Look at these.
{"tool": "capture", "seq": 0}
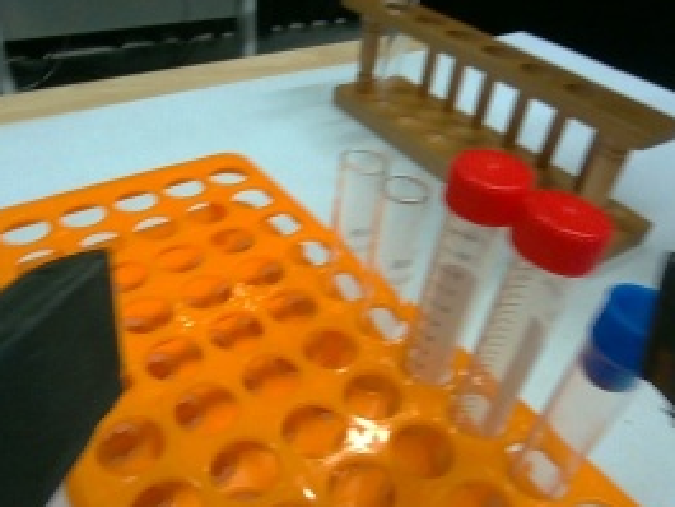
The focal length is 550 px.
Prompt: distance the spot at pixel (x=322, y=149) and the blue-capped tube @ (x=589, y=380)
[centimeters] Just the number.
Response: 29.3

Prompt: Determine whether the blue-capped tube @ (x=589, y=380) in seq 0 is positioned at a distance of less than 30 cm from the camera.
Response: yes

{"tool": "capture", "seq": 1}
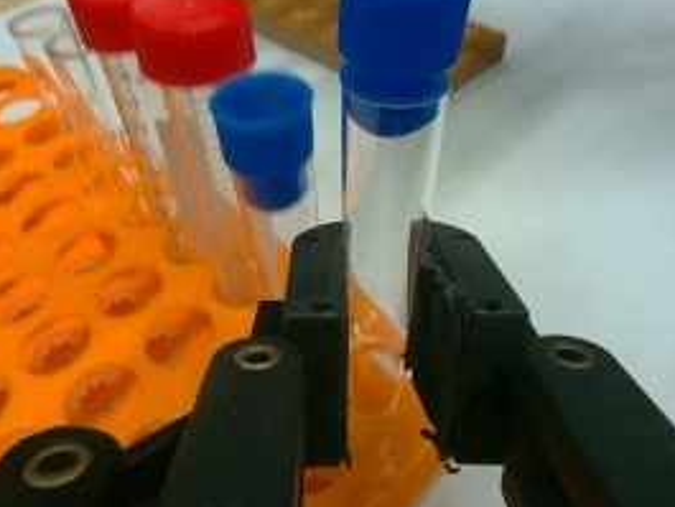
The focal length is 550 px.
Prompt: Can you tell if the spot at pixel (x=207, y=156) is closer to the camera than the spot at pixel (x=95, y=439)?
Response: no

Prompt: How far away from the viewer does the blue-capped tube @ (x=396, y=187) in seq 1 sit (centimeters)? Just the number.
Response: 7.1

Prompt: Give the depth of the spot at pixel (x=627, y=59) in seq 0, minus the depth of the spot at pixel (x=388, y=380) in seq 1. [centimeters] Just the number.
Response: 93.1

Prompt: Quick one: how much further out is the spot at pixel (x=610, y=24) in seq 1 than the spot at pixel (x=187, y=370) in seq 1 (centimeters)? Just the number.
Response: 19.2

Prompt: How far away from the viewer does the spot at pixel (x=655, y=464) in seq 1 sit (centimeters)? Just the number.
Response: 5.4

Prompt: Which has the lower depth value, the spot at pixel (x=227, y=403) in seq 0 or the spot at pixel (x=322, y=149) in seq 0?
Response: spot at pixel (x=227, y=403) in seq 0

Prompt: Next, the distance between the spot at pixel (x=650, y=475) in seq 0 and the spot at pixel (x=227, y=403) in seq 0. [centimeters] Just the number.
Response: 16.5

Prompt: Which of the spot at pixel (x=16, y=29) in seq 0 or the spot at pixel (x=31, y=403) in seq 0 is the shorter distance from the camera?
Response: spot at pixel (x=31, y=403) in seq 0

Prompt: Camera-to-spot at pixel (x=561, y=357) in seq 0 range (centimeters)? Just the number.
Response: 25.6

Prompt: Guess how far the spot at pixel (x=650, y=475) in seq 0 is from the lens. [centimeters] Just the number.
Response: 21.2

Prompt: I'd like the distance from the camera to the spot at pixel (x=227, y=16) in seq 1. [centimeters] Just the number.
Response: 9.2

